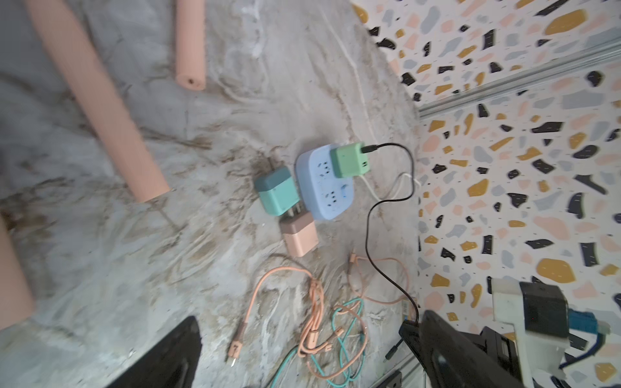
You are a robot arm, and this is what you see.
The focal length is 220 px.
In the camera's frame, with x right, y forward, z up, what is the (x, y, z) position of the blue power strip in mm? 28, 309, 14
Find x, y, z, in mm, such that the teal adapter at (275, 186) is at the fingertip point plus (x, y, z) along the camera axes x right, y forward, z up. -36, 150, 66
